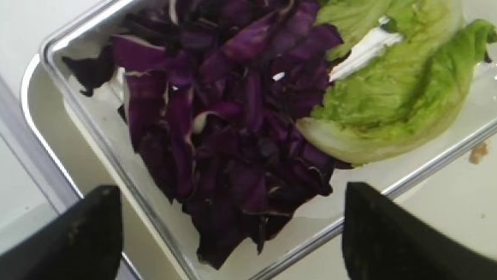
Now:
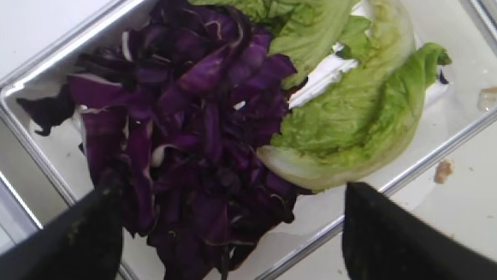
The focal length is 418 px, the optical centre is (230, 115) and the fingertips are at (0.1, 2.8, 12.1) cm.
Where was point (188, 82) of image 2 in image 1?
[232, 48]
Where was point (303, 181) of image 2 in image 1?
[343, 155]
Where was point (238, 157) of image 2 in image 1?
[277, 128]
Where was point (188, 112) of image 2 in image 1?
[230, 80]
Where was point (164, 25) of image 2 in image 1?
out of view
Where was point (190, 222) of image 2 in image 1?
[226, 191]
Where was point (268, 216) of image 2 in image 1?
[303, 188]
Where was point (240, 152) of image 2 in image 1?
[280, 124]
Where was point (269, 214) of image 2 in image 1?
[304, 187]
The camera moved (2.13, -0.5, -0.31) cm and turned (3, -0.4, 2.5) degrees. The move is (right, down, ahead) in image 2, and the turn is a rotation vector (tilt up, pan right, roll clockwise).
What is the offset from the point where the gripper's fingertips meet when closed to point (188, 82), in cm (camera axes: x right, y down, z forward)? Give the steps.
Match in image 1: (232, 48)
Lens distortion: small
Without the rotation = (232, 48) rotated by (-3, 0.4, -2.5) degrees = (232, 70)
Parallax in x = 232 - 188 = 44 px
Pixels from centre = 232 - 230 = 2 px
Depth = (focal length * move right - pixels from centre * move ahead) / parallax = (418 * 2.13 - 2 * (-0.31)) / 44 = (890.34 - (-0.62)) / 44 = 890.96 / 44 = 20.2 cm
Right of the camera = (x - centre x) * depth / focal length = (188 - 230) * 20.2 / 418 = -2.0 cm
Down from the camera = (y - centre y) * depth / focal length = (82 - 115) * 20.2 / 418 = -1.6 cm
From the fingertips = (right, down, depth) - fingertips = (-2.0, -1.6, 20.2) - (0.1, 2.8, 12.1) = (-2.1, -4.4, 8.1) cm
Would the fingertips close on that exact spot? no
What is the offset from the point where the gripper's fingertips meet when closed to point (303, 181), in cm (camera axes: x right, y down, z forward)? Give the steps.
Match in image 1: (343, 155)
Lens distortion: small
Without the rotation = (343, 155) rotated by (-3, 0.4, -2.5) degrees = (349, 172)
Parallax in x = 349 - 303 = 46 px
Pixels from centre = 349 - 230 = 119 px
Depth = (focal length * move right - pixels from centre * move ahead) / parallax = (418 * 2.13 - 119 * (-0.31)) / 46 = (890.34 - (-36.89)) / 46 = 927.23 / 46 = 20.2 cm
Right of the camera = (x - centre x) * depth / focal length = (303 - 230) * 20.2 / 418 = 3.5 cm
Down from the camera = (y - centre y) * depth / focal length = (181 - 115) * 20.2 / 418 = 3.2 cm
From the fingertips = (right, down, depth) - fingertips = (3.5, 3.2, 20.2) - (0.1, 2.8, 12.1) = (3.4, 0.4, 8.1) cm
Would the fingertips close on that exact spot? no
